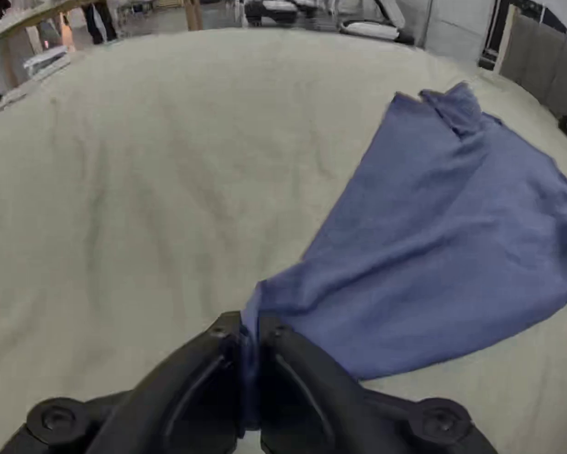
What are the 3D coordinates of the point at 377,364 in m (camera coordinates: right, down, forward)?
(0.062, 0.089, 0.149)

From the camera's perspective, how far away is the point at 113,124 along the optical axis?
0.29m

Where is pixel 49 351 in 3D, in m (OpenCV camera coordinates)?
(-0.153, 0.092, 0.116)

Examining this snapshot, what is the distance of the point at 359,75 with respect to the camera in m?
0.46

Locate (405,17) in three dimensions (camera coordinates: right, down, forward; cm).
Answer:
(182.6, -278.9, 260.3)

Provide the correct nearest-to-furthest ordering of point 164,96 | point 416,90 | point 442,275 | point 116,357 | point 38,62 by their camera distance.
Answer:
1. point 116,357
2. point 442,275
3. point 164,96
4. point 416,90
5. point 38,62

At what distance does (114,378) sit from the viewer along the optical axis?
120 millimetres

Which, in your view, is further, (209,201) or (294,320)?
(209,201)

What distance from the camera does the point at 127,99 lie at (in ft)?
1.10

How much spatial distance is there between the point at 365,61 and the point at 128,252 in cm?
64.5

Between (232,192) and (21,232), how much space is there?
219 millimetres

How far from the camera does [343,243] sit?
0.20 meters

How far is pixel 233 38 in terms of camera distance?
620mm

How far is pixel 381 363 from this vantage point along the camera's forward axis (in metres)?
0.15

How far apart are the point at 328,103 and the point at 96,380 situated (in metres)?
0.41

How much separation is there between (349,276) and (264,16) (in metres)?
3.72

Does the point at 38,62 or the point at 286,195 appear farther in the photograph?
the point at 38,62

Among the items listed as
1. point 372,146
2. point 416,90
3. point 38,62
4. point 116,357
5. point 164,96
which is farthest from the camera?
point 38,62

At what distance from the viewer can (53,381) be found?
106 millimetres

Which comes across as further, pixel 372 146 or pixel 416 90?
pixel 416 90

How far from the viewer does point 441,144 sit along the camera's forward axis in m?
0.29

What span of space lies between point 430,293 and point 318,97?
1.021 feet

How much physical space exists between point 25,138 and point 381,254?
519 millimetres
